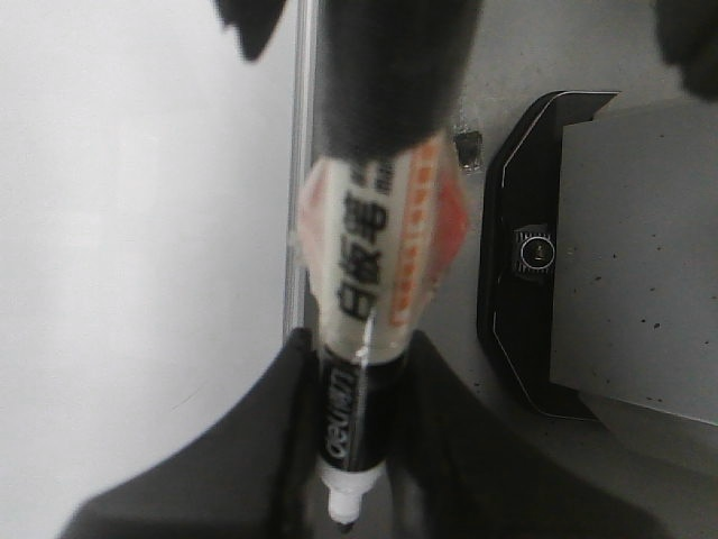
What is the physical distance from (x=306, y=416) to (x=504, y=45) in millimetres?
1092

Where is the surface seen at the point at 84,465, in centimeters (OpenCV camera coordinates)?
(-13.1, 10.5, 26.4)

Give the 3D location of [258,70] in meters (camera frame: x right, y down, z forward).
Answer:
(-0.063, -0.109, 0.346)

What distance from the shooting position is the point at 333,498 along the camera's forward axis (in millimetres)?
114

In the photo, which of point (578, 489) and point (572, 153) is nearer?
point (578, 489)

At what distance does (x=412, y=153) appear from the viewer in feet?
0.232

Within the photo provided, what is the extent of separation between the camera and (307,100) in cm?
37.9

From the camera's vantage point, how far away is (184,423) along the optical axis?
0.309 meters

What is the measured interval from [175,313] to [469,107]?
87.3 cm

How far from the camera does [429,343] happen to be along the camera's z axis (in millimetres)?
108

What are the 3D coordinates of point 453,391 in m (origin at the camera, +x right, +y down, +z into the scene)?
(0.016, 0.024, 0.092)

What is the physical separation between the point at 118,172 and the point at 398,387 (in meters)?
0.225

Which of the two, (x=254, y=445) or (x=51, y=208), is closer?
(x=254, y=445)

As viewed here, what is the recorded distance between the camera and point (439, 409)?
8.7cm

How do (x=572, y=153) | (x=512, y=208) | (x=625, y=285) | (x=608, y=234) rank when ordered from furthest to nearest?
1. (x=512, y=208)
2. (x=572, y=153)
3. (x=608, y=234)
4. (x=625, y=285)

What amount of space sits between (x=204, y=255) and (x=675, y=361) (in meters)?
0.478

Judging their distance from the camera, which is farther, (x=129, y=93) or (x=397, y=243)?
(x=129, y=93)

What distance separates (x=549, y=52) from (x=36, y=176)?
1.015 metres

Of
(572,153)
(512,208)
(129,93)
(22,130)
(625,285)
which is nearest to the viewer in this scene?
(22,130)

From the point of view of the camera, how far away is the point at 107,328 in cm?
27.2

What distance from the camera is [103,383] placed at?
0.271 metres

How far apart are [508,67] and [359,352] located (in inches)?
42.17

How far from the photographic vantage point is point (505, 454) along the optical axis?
7.6cm
